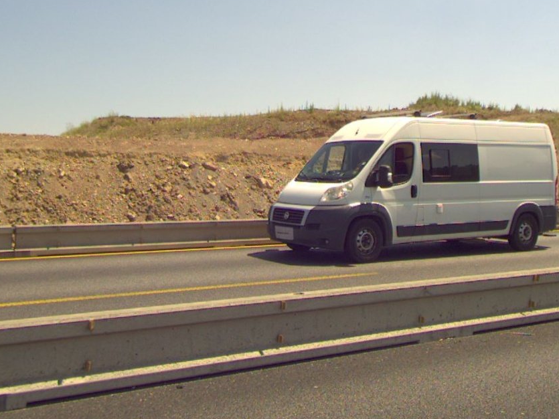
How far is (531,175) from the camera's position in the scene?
1322 cm

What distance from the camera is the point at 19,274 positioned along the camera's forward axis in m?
8.57

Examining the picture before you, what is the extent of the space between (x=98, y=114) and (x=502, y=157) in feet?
208

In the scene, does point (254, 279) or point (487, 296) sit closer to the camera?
point (487, 296)

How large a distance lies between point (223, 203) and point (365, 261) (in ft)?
26.4

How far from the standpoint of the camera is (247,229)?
13.2 m

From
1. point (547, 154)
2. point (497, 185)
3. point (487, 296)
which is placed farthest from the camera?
point (547, 154)

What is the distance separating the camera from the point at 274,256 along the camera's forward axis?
1074cm

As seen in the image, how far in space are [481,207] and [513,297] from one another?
6006 millimetres

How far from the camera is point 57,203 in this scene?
15.8m

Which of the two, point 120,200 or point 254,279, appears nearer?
point 254,279

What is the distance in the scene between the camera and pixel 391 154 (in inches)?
517

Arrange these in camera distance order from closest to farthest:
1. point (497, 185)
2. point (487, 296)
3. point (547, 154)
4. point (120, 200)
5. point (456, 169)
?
point (487, 296) → point (497, 185) → point (547, 154) → point (456, 169) → point (120, 200)

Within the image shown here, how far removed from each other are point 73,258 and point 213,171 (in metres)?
9.08

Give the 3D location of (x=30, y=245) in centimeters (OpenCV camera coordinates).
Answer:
(-414, 58, 1086)

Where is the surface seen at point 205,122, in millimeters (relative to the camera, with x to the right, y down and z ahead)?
(-7024, -7963, 61967)

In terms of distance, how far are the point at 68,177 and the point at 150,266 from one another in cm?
828

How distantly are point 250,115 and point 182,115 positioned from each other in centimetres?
1044

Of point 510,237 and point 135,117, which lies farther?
point 135,117

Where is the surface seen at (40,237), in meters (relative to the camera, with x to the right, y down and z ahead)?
(-4.04, 0.45, 11.02)

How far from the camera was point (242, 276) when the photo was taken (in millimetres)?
8706

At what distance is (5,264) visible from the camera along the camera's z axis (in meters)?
9.29

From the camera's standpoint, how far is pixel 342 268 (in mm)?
9913
